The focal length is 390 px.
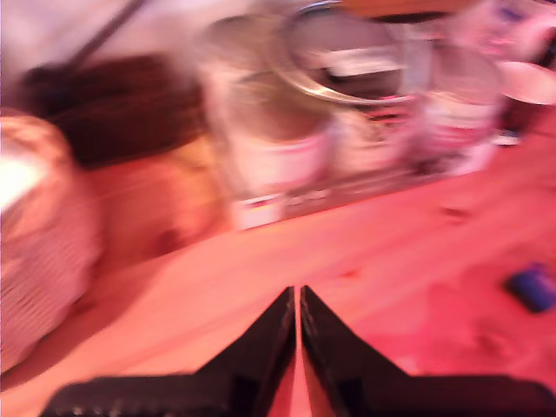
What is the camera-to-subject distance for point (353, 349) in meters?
0.09

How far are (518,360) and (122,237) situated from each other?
394mm

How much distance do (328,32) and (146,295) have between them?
0.33m

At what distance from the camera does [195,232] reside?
0.41 metres

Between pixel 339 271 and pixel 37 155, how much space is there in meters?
0.28

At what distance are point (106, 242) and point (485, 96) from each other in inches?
15.94

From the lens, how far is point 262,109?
1.163 feet

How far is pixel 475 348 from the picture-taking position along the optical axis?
0.36m

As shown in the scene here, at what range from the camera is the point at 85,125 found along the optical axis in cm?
41.5

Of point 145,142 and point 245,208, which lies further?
point 145,142

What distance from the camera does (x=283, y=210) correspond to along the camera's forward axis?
410mm

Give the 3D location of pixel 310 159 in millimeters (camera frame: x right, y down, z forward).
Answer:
(29, -50, 375)

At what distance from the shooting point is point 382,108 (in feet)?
1.19

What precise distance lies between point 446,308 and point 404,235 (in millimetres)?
86

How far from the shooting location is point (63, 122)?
0.41 metres

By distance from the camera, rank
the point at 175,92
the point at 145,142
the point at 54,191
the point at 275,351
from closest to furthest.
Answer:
the point at 275,351 < the point at 54,191 < the point at 145,142 < the point at 175,92

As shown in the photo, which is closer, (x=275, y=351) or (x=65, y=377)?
(x=275, y=351)

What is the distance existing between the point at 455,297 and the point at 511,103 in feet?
0.81

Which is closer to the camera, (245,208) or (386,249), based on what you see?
(245,208)

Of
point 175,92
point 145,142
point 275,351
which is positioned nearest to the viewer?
point 275,351

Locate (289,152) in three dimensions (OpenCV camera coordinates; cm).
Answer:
(0.8, -5.3, 34.8)

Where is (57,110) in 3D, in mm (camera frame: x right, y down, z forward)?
(-225, -103, 399)

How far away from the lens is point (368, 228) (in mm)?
430
